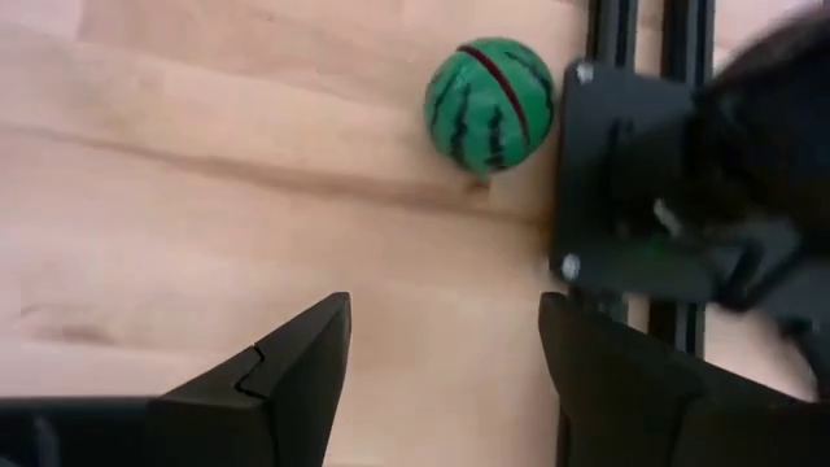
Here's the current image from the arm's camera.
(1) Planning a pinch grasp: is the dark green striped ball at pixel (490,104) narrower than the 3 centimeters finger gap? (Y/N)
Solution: N.
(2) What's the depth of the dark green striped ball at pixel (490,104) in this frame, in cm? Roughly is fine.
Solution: 19 centimeters.
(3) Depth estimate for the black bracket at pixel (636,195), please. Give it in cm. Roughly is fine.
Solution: 21 centimeters.
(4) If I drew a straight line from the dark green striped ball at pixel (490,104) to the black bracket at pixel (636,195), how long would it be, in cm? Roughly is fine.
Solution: 9 centimeters.
